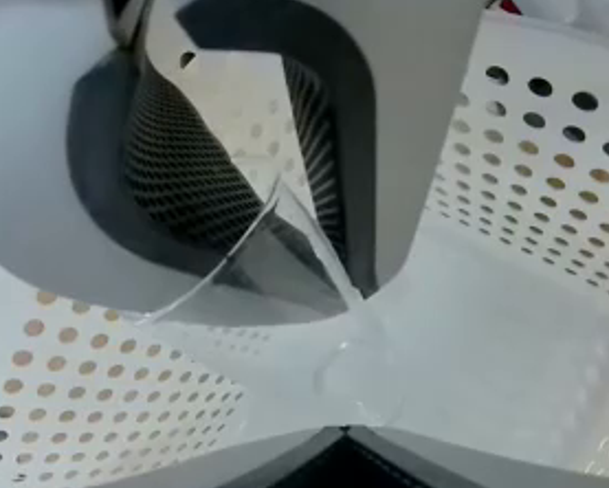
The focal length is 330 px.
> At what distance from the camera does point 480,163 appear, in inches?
6.2 in
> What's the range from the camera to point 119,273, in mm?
102 mm
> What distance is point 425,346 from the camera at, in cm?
22.3 cm
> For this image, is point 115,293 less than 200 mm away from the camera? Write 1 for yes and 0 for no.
1
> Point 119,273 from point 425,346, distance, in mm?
201 mm
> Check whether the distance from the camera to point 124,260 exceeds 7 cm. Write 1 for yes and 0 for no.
1
